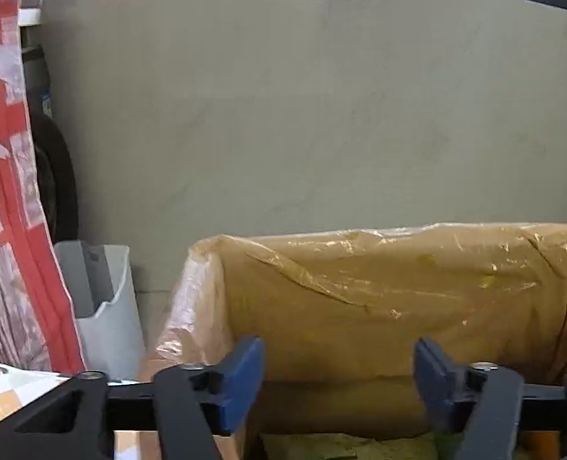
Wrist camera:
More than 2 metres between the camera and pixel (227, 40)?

No

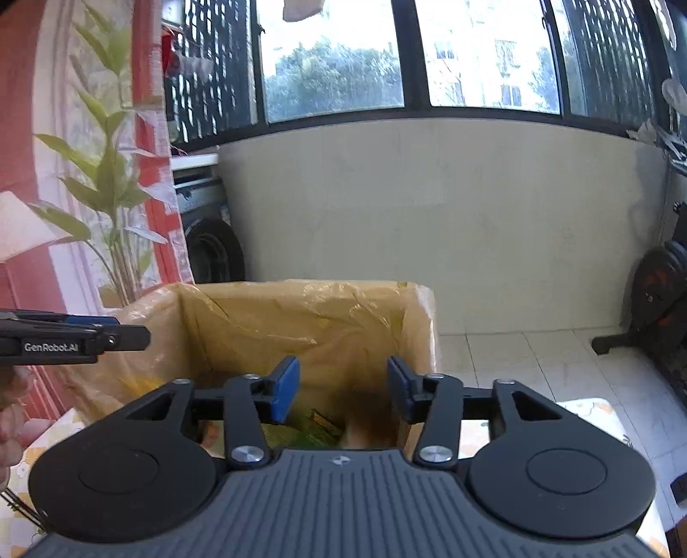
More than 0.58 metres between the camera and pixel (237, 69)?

Yes

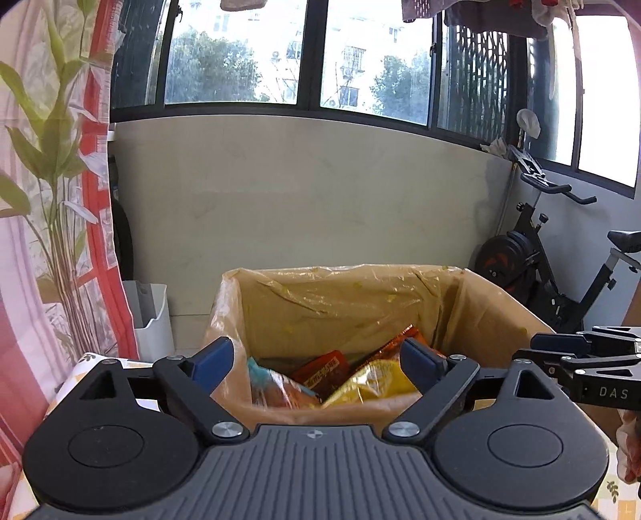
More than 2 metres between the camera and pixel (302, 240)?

No

